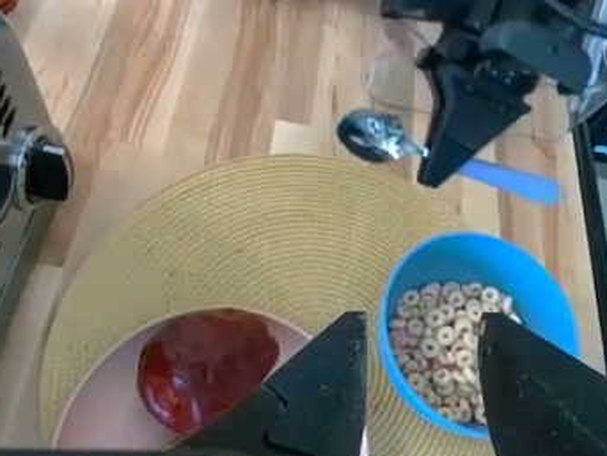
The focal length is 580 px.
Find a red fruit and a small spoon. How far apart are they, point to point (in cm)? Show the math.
Red fruit: pixel (210, 355), depth ≈ 34.3 cm
Small spoon: pixel (371, 130), depth ≈ 36.8 cm
Gap in the image plane ≈ 16.9 cm
Depth gap = 36.8 − 34.3 = 2.5 cm
Distance = √(gap in the image plane² + depth gap²) = √(16.9² + 2.5²) = 17.1 cm
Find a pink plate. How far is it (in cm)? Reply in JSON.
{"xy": [109, 421], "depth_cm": 36.8}
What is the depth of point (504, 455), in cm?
9.1
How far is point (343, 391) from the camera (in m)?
0.073
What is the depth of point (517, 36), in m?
0.289
